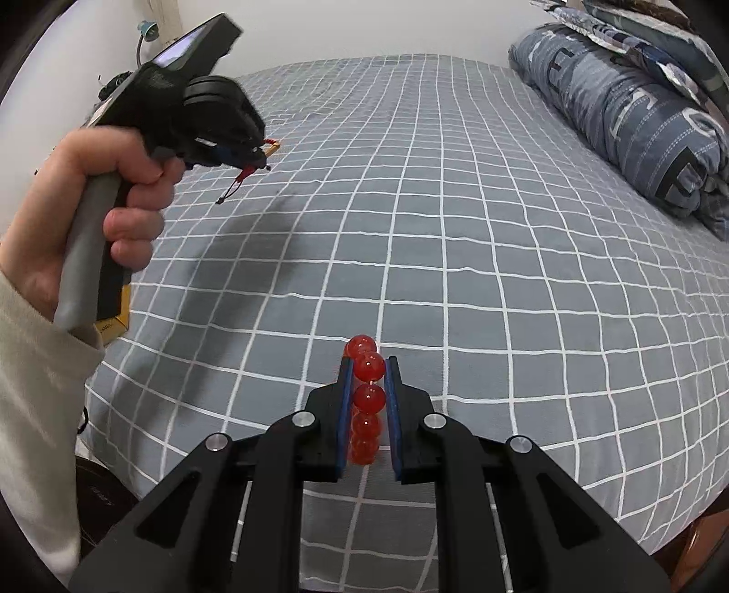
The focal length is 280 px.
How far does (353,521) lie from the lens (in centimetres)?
12.6

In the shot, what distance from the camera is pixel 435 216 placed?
27.4 cm

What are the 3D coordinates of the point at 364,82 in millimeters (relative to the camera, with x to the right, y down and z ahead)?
(-23, -666, 688)

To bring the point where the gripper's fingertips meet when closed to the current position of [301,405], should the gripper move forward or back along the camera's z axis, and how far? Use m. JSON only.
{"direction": "forward", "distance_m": 0.043}

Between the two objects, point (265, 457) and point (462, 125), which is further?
point (462, 125)

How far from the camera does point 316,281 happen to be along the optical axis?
0.767 ft

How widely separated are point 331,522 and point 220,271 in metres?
0.24

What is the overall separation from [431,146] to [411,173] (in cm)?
10.8

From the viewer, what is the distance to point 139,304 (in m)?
0.24

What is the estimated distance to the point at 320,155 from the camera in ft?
1.28

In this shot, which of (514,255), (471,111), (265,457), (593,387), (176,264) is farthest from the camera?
(471,111)

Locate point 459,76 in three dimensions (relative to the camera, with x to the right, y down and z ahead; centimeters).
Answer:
(28.1, -71.4, 66.8)

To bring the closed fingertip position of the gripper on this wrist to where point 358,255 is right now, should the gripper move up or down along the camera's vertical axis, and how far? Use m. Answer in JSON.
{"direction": "up", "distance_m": 0.074}

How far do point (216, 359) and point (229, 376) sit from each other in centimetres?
2.2

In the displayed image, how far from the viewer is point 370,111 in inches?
20.93

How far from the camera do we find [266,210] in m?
0.30

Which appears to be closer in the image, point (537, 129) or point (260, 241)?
point (260, 241)

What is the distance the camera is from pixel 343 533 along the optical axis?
0.12m

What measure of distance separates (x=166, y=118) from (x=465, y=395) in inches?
9.61

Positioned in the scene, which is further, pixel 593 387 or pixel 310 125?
pixel 310 125

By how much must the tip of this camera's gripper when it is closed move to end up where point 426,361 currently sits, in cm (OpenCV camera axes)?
(3.6, 0.8, 6.0)

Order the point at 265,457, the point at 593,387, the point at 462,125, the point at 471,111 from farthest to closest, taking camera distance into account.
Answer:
1. the point at 471,111
2. the point at 462,125
3. the point at 593,387
4. the point at 265,457

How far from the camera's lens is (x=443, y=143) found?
0.40 m

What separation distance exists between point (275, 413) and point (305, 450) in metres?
0.12

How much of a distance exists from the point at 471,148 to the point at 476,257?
26.2cm

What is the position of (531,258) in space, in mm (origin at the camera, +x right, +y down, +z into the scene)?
(152, -37, 235)

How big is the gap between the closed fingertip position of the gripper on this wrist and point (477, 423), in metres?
0.09
